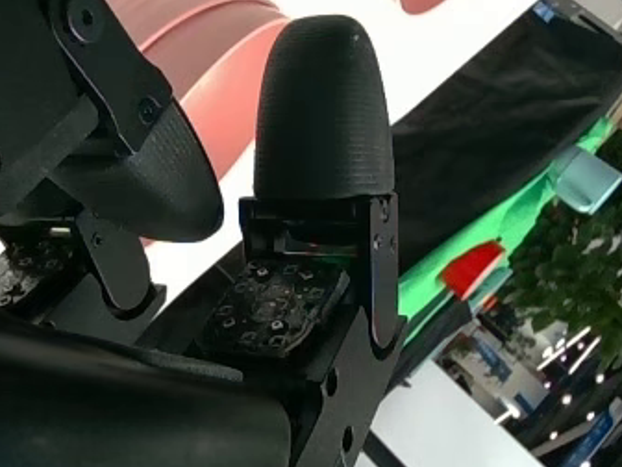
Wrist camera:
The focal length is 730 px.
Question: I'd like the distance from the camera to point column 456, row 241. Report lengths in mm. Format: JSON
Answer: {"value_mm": 976}

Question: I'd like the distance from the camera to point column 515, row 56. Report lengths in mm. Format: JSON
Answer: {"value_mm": 1081}

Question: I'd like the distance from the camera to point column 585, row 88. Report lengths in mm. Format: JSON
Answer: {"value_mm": 1095}

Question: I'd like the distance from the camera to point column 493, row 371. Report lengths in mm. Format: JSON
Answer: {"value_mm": 5291}

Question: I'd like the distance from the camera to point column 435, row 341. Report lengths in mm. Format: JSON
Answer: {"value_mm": 1439}

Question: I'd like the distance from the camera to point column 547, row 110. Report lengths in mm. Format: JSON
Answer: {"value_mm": 1065}

